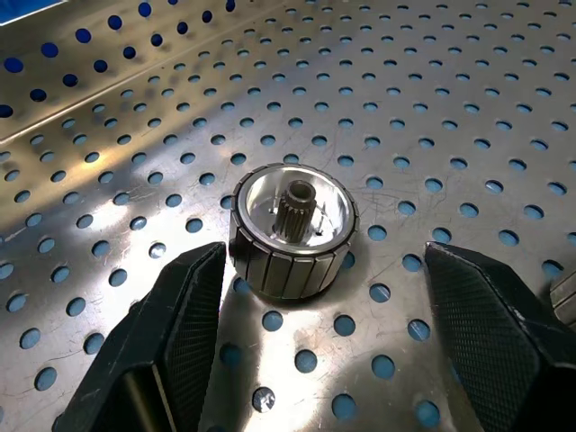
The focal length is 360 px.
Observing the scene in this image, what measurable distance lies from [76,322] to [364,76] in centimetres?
15.6

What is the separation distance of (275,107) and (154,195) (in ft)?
0.22

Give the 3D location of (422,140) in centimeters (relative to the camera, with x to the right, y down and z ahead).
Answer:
(5.6, -3.1, 14.4)

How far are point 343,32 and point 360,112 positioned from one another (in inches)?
2.54

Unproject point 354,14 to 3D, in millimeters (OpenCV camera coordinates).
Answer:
(40, -114, 198)

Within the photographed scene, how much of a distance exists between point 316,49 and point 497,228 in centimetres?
12.2

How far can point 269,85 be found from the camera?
167mm

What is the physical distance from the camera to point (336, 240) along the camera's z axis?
0.306ft

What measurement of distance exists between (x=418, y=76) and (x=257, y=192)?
11.6 cm

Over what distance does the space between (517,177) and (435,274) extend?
63mm

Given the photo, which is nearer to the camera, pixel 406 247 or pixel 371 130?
pixel 406 247

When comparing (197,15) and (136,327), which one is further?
(197,15)

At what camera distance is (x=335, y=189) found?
103mm

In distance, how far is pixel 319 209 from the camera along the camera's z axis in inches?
3.89

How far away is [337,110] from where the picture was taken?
156 millimetres

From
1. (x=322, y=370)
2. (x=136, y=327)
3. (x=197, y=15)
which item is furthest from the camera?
(x=197, y=15)

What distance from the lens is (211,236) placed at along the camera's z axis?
12.1cm

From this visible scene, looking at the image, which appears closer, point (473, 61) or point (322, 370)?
point (322, 370)

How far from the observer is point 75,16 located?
149 mm

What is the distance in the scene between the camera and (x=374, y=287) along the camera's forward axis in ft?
0.36

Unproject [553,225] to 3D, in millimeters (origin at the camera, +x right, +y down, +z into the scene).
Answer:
(91, 3, 119)

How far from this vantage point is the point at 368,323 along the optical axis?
10.2cm

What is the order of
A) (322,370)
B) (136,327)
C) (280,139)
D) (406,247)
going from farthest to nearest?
1. (280,139)
2. (406,247)
3. (322,370)
4. (136,327)
